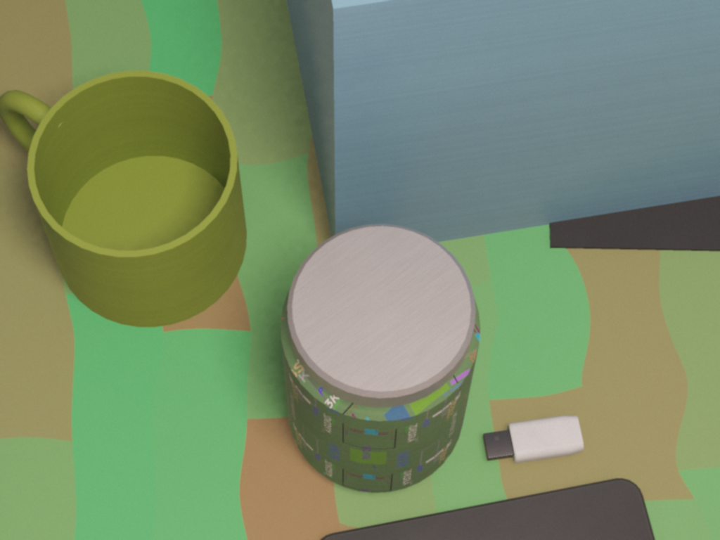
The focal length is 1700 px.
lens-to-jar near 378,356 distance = 66.0 centimetres.
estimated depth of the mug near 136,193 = 82.3 centimetres.
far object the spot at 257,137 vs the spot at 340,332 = The spot at 257,137.
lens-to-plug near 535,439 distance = 76.8 centimetres.
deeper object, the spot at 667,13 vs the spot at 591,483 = The spot at 591,483.
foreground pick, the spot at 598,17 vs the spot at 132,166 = The spot at 598,17.
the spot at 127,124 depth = 79.9 centimetres.
